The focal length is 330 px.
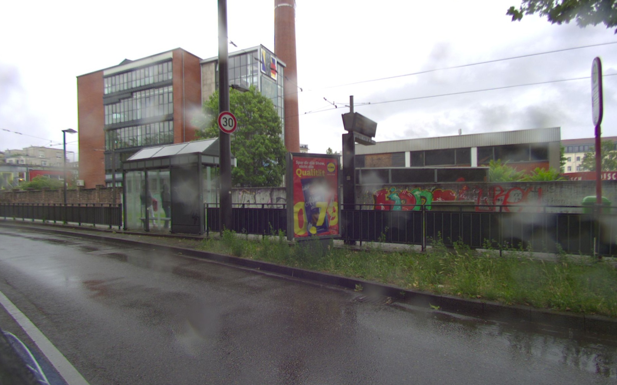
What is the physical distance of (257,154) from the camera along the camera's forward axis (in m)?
30.9

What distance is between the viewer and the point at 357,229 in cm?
791

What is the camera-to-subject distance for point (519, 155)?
24.1m

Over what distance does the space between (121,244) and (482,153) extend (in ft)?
79.0

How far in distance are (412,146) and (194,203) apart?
16.8 metres

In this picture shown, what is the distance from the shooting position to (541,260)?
564cm

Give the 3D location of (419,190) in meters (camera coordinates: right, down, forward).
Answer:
(5.45, -0.07, 16.65)

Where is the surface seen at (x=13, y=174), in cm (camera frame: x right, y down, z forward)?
(-5388, -327, 5954)

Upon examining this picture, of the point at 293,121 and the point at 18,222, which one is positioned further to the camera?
the point at 18,222

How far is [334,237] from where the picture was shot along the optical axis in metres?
6.80

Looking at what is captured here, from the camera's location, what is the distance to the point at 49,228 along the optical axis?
51.7 ft

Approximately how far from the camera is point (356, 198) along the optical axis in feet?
26.5

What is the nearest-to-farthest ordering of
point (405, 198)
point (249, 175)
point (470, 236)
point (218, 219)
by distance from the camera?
point (470, 236), point (218, 219), point (405, 198), point (249, 175)

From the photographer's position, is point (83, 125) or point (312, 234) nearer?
point (312, 234)

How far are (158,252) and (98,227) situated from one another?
20.9 ft

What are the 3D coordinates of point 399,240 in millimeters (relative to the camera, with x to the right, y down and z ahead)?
(1981, 1030, 7369)

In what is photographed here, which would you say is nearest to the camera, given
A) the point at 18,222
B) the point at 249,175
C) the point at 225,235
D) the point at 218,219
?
the point at 225,235

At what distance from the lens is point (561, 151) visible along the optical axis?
19.7 m

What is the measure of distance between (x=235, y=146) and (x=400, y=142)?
18.7 meters

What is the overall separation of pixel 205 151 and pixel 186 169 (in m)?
0.83

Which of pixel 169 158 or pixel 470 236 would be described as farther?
pixel 169 158

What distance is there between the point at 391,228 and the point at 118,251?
7.54 m

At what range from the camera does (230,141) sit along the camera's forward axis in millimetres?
31236
